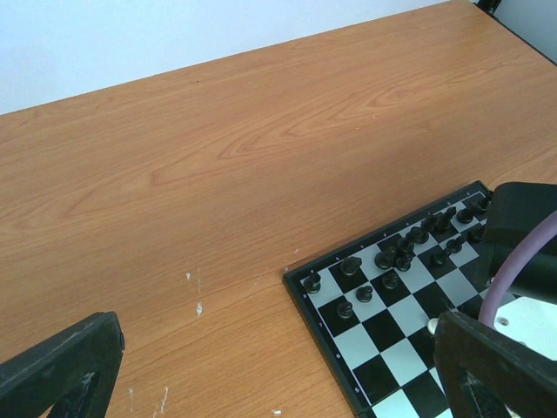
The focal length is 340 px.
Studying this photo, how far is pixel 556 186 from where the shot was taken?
0.615 feet

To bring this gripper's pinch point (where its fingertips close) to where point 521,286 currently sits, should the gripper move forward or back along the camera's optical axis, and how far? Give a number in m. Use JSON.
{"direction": "forward", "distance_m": 0.102}

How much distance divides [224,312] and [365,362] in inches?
5.70

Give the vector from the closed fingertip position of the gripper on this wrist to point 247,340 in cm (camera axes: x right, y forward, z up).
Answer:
(-2.8, 23.9, -9.4)

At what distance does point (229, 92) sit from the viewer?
517 millimetres

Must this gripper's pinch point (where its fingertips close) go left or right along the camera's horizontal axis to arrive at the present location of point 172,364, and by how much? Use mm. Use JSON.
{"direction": "left", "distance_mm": 98}

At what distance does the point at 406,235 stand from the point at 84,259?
1.158ft

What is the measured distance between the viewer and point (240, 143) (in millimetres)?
466

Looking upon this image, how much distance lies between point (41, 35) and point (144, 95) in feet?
0.46

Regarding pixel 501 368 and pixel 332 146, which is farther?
pixel 332 146

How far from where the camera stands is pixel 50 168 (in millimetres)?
435

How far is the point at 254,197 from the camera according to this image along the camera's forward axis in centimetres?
42.2

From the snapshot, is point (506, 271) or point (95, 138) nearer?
point (506, 271)

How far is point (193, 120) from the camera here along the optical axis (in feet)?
1.59

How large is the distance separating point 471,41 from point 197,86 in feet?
1.61

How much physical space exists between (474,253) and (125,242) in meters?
0.39

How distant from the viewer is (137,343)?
1.083 ft

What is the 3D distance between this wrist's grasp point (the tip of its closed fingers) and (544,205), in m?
0.17

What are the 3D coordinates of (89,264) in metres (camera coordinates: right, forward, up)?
(-0.204, 0.370, -0.059)

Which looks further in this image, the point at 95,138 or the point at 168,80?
the point at 168,80

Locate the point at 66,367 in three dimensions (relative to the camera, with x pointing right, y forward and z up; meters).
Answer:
(-0.045, 0.072, -0.034)

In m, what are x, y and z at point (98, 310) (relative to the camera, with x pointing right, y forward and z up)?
(-0.181, 0.345, -0.102)

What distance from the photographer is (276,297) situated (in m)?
0.36

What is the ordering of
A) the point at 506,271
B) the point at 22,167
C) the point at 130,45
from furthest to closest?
the point at 130,45 → the point at 22,167 → the point at 506,271

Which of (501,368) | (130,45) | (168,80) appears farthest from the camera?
(168,80)

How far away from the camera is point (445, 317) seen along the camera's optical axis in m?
0.09

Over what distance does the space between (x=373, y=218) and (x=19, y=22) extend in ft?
1.59
